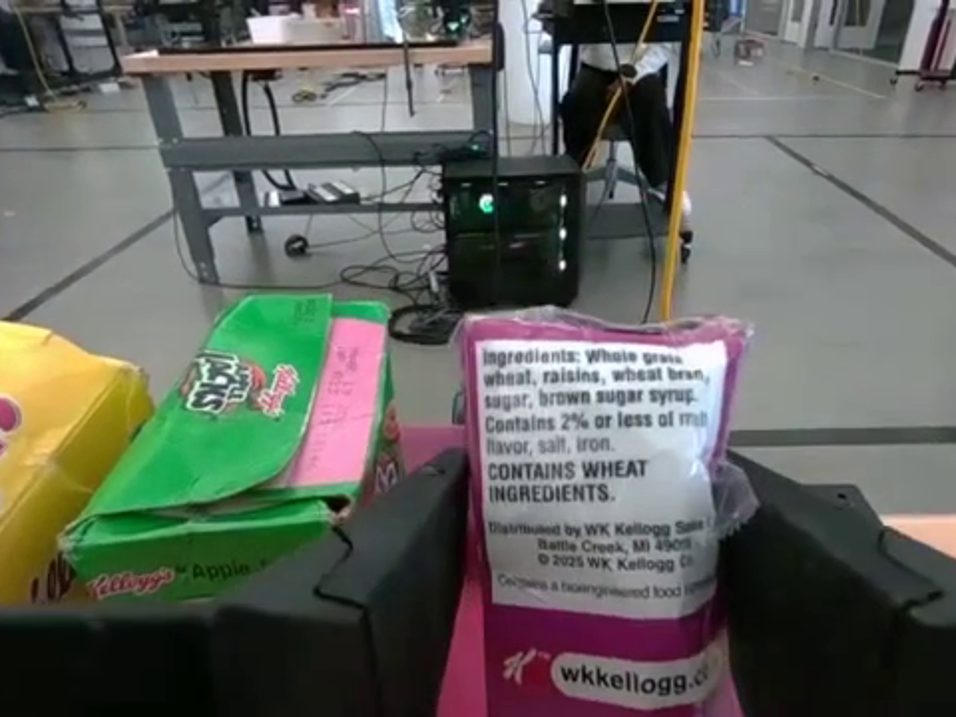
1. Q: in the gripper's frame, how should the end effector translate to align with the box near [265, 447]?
Left: 5.3 cm, then up: 0.5 cm.
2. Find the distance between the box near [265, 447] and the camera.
10.7 cm.
